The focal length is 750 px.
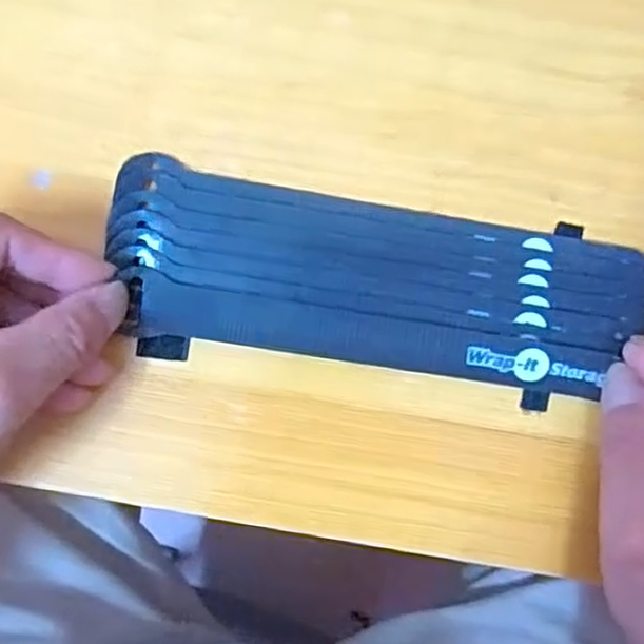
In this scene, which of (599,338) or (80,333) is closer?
(80,333)

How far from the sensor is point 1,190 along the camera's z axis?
0.914 feet

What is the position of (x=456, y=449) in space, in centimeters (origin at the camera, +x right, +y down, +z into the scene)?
(5.1, 4.9, 28.6)

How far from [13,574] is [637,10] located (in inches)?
14.09

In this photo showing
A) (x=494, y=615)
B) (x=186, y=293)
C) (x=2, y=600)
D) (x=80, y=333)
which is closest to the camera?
(x=80, y=333)

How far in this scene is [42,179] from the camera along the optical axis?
0.278 metres

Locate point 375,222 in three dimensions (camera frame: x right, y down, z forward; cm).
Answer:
(2.0, -3.8, 28.5)

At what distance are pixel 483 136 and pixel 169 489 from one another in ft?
0.592

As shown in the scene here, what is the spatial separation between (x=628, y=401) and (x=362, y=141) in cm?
13.5

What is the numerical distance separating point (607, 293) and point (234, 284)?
0.140m

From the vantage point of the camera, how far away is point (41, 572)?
352 mm

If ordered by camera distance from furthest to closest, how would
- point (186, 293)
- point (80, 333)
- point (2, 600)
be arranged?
point (2, 600) > point (186, 293) > point (80, 333)

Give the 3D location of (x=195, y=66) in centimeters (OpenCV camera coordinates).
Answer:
(-4.8, -9.7, 28.3)

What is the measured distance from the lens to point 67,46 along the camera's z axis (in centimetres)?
28.1

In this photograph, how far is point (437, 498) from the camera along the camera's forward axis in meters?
0.286

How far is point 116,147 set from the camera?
0.914 feet

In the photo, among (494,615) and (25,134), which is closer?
(25,134)

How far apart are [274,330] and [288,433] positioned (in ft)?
0.133

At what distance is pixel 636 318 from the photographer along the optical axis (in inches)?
11.17

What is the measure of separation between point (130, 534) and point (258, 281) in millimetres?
178

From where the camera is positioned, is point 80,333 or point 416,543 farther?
point 416,543

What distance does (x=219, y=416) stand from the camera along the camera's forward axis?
28.5 centimetres

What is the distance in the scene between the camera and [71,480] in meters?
0.275
